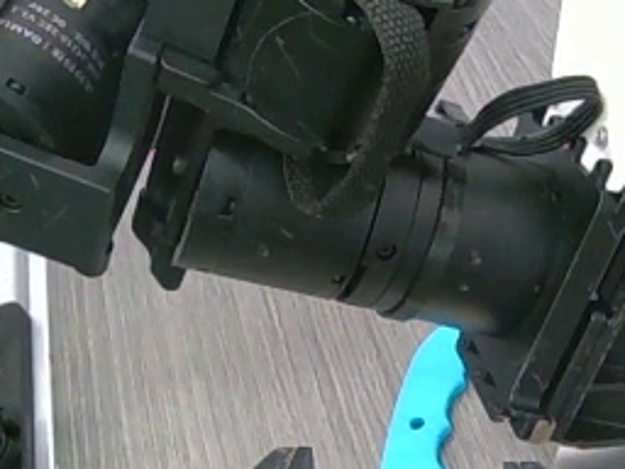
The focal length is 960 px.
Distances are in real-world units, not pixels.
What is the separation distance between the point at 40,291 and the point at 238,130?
13.49 inches

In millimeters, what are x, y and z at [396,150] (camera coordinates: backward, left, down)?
(-235, -21, -20)

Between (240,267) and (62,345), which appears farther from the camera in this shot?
(62,345)

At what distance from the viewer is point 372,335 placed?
44.2 cm

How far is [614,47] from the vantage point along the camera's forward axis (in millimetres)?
246

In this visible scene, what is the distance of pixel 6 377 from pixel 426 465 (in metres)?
0.231

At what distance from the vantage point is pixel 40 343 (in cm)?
51.6

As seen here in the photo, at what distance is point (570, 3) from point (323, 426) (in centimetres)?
21.8

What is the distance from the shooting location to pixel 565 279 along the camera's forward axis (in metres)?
0.259

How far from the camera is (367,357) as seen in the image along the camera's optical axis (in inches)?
17.07

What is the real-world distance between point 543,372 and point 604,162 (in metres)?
0.064

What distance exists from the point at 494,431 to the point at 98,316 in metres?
0.231

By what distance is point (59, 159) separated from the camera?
241 mm

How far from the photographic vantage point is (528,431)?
0.925 ft

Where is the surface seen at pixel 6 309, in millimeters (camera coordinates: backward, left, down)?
(-532, 163, 42)

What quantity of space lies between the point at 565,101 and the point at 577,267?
44 millimetres

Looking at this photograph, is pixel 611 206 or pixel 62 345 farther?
pixel 62 345

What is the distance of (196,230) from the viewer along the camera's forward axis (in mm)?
244

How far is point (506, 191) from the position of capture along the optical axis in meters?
0.255

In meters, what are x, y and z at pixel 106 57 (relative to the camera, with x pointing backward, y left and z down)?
(-0.253, 0.050, -0.043)
